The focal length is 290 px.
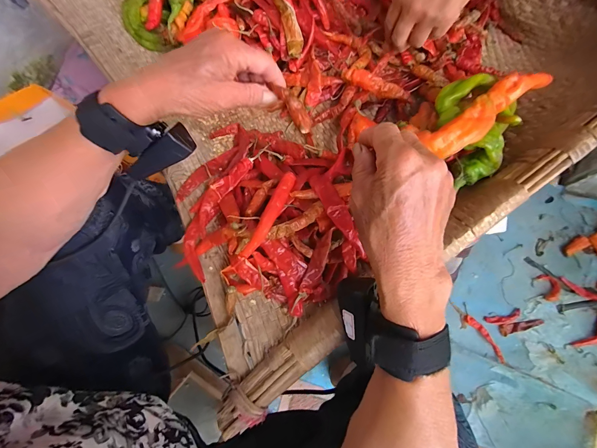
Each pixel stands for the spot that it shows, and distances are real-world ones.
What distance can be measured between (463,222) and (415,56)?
0.262m

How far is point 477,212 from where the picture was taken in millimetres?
281

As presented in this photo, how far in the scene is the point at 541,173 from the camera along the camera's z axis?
11.00 inches

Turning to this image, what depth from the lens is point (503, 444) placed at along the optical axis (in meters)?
0.666

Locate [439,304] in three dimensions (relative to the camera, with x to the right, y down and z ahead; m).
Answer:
(0.099, 0.056, 0.202)

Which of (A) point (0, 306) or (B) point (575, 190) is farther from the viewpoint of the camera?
(B) point (575, 190)

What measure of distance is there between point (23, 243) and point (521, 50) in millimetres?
665

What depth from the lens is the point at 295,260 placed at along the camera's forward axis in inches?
11.52

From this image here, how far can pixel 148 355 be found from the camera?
0.412 meters

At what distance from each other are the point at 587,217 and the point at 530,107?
2.028ft

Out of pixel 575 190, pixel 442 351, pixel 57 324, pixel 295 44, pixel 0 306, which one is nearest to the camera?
pixel 442 351

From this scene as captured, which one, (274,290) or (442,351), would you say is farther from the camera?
(274,290)

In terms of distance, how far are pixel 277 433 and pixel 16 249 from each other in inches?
13.08

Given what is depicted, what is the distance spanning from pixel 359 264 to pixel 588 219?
820 mm

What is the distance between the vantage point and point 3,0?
0.555 metres

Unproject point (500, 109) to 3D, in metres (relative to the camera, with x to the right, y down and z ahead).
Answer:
(0.201, -0.114, 0.288)

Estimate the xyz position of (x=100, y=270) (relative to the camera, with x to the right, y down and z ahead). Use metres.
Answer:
(-0.224, 0.052, 0.327)

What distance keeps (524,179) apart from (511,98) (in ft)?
0.279

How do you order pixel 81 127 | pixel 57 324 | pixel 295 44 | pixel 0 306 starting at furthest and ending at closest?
pixel 295 44, pixel 57 324, pixel 0 306, pixel 81 127

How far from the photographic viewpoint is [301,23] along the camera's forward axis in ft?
1.251

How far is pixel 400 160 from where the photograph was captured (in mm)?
192

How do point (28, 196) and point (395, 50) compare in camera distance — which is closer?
point (28, 196)

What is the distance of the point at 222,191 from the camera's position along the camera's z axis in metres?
0.339
